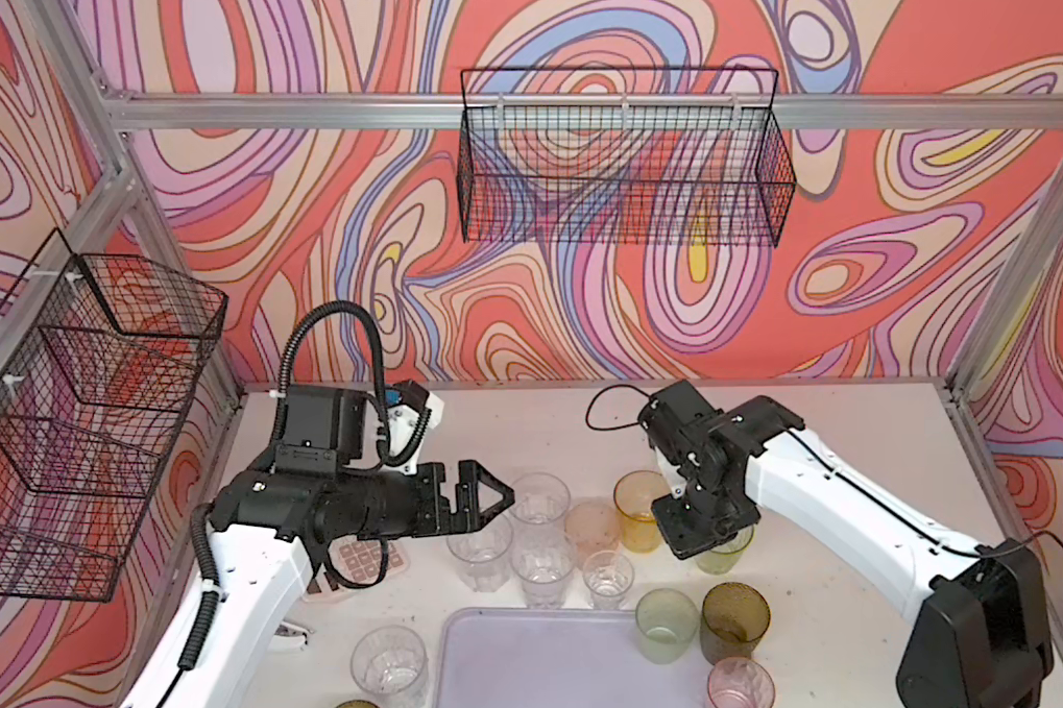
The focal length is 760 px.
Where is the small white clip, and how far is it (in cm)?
(292, 638), 93.5 cm
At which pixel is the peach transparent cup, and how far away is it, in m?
(592, 526), 1.006 m
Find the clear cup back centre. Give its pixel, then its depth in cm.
(539, 499), 104.8 cm
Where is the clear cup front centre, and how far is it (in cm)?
(542, 558), 100.5 cm
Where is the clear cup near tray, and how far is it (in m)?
(390, 662), 0.916 m
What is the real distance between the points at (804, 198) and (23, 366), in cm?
93.5
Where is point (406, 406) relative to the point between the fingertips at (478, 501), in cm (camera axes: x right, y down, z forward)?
-5.8, -9.2, -7.5
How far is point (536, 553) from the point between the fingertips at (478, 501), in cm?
23.1
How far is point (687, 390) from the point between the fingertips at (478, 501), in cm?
23.9
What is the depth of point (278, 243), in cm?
106.8
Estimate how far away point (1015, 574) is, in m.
0.510
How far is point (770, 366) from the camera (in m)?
1.258
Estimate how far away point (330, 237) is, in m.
1.066
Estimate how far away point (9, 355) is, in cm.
72.8
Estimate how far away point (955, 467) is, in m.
1.133
